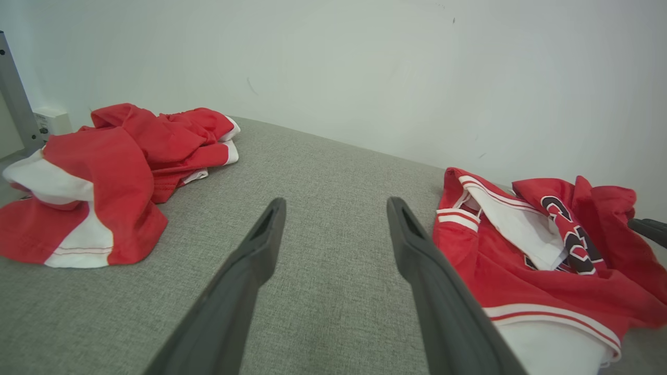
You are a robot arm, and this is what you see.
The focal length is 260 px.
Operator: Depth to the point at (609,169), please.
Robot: The range from the camera to the point at (609,169) is 55 cm.
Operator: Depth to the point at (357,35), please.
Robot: The range from the camera to the point at (357,35) is 49 cm.
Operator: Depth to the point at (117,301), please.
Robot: The range from the camera to the point at (117,301) is 15 cm.
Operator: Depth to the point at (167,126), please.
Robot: The range from the camera to the point at (167,126) is 26 cm.
